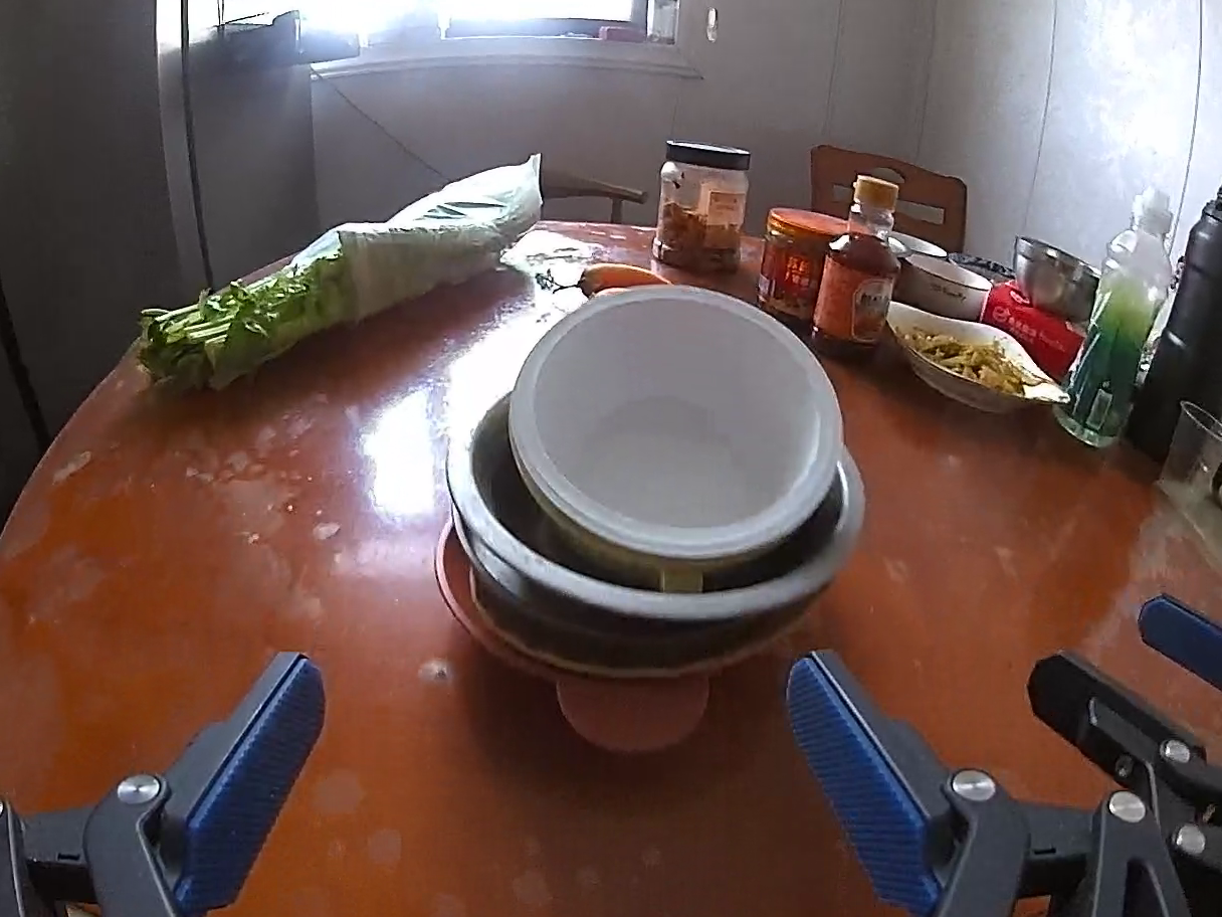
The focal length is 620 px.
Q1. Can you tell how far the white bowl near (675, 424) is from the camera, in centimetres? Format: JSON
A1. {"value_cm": 22}

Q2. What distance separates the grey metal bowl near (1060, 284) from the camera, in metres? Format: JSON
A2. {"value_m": 0.43}

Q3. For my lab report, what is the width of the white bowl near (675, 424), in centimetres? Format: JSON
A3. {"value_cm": 11}

